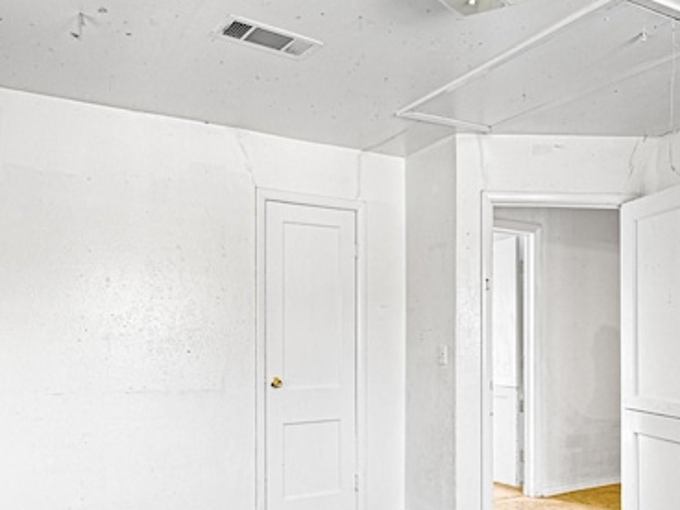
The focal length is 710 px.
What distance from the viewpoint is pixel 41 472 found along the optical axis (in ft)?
12.0

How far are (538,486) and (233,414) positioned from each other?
2.61m

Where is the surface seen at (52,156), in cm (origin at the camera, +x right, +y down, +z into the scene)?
(-148, -50, 386)

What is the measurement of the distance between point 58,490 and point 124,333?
0.88 metres

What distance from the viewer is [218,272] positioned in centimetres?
425

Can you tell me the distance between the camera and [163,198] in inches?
163

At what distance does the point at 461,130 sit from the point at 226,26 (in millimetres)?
1773

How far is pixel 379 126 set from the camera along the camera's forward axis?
4306 millimetres

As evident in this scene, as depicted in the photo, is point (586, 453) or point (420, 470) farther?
point (586, 453)

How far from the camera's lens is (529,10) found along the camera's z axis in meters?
2.83

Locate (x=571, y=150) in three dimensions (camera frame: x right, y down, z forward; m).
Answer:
(1.43, -0.63, 4.37)

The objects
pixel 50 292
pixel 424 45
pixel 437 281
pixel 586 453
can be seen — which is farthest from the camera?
pixel 586 453

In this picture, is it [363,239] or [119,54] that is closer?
[119,54]

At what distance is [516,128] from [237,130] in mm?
1666

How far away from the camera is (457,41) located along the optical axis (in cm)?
313

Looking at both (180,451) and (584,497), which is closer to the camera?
(180,451)

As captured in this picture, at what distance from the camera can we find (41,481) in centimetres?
364

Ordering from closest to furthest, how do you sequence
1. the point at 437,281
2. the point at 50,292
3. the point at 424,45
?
the point at 424,45
the point at 50,292
the point at 437,281

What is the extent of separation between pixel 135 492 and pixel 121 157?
1.83 meters

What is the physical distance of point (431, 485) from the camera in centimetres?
443

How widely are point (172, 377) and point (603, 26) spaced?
281cm

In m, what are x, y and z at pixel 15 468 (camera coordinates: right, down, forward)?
(-1.63, 1.08, 3.59)

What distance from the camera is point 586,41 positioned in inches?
122
